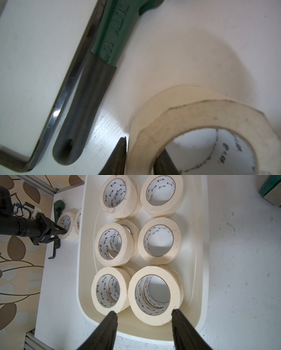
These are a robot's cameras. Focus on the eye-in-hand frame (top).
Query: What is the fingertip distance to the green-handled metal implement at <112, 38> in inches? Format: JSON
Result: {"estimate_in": 4}
